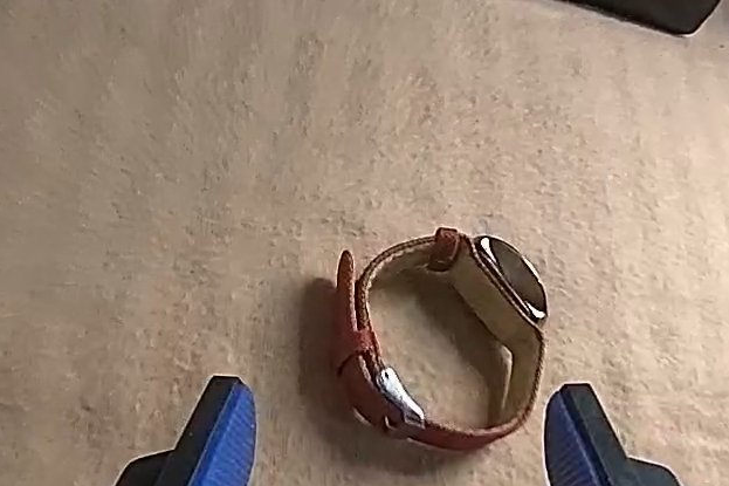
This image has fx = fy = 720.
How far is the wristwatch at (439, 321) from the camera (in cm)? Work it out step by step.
True size ≈ 5.8 cm
Endpoints: (432, 445), (446, 227)
Size in pixels = sqrt((446 - 432)^2 + (445 - 227)^2) = 218 px
Depth = focal length * true size / size in pixels = 720 * 5.8 / 218 = 19.2 cm
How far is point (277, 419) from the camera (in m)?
0.176
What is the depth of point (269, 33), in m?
0.235
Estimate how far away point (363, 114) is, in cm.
23.1
